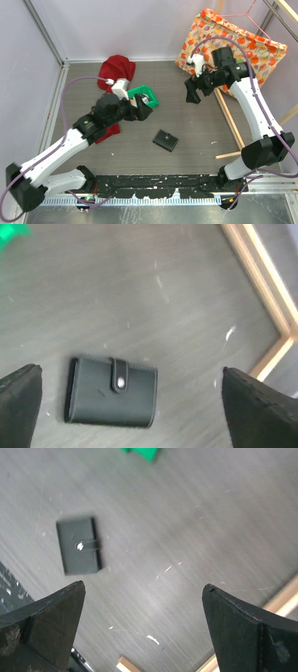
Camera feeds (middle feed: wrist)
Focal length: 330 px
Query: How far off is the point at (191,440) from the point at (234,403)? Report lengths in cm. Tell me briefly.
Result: Measured point to point, the point at (234,403) and the point at (191,440) are 34 centimetres apart.
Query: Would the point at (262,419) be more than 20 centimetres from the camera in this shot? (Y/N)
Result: N
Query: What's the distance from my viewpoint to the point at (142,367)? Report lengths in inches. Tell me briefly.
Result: Relative to the camera, the point at (142,367) sits at a depth of 16 inches.
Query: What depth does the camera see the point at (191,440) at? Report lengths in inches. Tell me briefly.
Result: From the lens, the point at (191,440) is about 18 inches away.
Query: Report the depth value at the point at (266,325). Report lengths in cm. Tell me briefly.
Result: From where the picture was taken, the point at (266,325) is about 59 centimetres away.
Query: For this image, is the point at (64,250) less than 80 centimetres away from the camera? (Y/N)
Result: Y
